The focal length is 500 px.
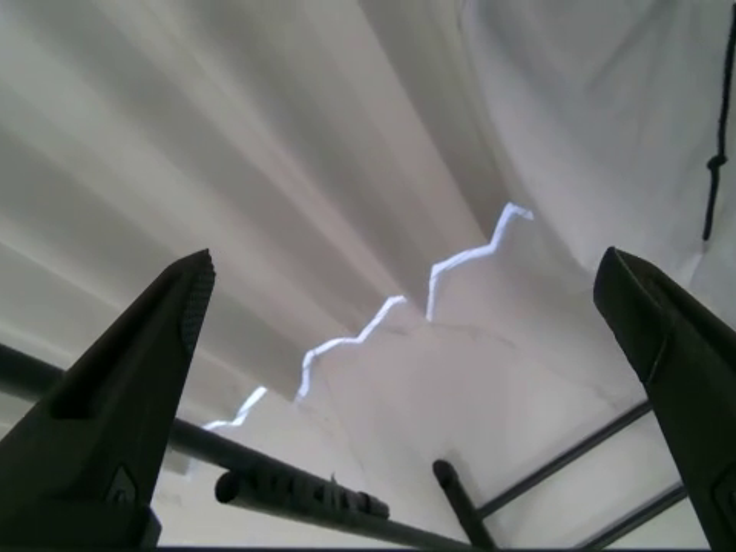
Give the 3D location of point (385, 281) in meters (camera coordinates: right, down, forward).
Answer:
(0.049, 0.014, 1.266)

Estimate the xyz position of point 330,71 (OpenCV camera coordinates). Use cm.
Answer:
(-6.4, -35.9, 86.6)

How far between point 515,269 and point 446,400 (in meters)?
0.370

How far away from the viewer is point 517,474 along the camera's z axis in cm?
98.8

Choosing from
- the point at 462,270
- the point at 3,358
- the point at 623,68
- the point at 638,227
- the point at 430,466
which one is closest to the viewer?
the point at 3,358

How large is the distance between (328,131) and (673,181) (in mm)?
671

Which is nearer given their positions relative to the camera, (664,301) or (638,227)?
(664,301)

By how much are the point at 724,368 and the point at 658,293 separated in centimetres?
2.9

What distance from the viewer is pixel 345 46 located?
0.839 m

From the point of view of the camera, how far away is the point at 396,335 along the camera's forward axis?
1.314 m

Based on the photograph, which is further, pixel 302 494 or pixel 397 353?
pixel 397 353

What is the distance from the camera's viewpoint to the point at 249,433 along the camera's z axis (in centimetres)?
136.7

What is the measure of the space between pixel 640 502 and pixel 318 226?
0.822 metres

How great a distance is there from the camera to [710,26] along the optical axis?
0.278 metres

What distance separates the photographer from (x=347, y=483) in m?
1.150

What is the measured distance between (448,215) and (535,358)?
0.384 metres

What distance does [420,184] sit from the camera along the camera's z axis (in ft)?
3.597

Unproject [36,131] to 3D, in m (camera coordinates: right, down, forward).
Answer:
(-0.510, -0.224, 0.753)

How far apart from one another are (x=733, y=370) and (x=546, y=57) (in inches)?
11.62

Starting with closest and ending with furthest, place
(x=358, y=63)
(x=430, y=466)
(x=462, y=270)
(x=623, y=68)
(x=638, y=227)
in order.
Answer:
(x=623, y=68)
(x=638, y=227)
(x=358, y=63)
(x=430, y=466)
(x=462, y=270)

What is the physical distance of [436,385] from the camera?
3.868ft

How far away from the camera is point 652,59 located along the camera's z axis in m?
0.323

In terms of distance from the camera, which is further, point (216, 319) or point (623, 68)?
point (216, 319)
